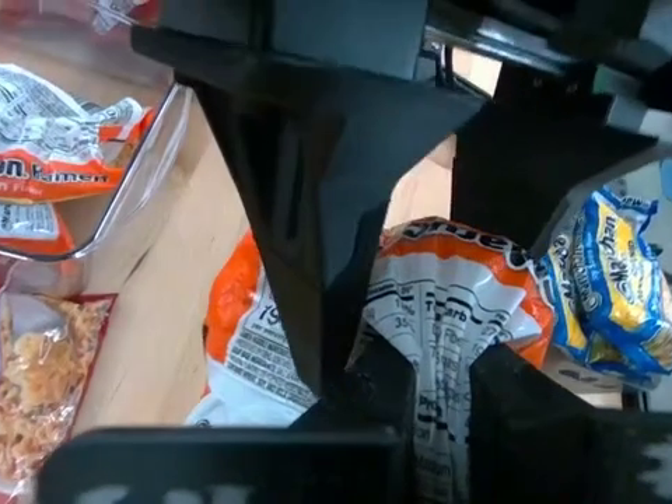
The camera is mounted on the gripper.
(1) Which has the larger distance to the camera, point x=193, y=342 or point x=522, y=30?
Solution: Point x=193, y=342
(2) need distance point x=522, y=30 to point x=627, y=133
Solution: ~3.7 centimetres
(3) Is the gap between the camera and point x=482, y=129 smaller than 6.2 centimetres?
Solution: No
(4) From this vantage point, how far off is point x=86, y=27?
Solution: ~34.0 centimetres
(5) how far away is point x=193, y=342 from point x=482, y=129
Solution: ~25.1 centimetres
